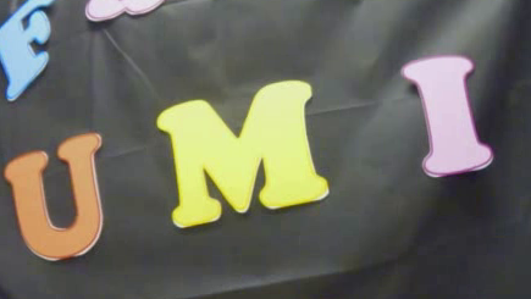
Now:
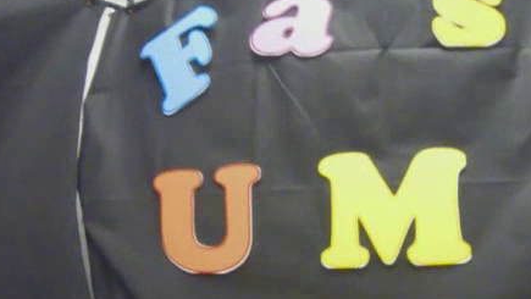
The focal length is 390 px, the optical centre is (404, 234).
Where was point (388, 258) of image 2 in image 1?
[241, 205]
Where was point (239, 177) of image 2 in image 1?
[81, 148]
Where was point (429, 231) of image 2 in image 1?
[279, 170]
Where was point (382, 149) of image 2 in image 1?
[222, 93]
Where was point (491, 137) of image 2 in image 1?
[337, 64]
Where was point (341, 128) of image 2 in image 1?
[177, 79]
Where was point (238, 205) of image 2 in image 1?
[84, 178]
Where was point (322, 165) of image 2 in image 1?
[161, 119]
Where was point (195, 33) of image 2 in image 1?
[36, 14]
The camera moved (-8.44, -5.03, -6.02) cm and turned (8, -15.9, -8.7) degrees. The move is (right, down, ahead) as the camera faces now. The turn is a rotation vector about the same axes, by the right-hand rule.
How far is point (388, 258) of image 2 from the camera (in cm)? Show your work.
In image 1: (241, 205)
Lens distortion: too large to triangulate
Estimated depth ~ 92.7 cm
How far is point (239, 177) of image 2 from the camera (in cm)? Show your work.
In image 1: (81, 148)
Lens distortion: too large to triangulate
Estimated depth ~ 91.6 cm
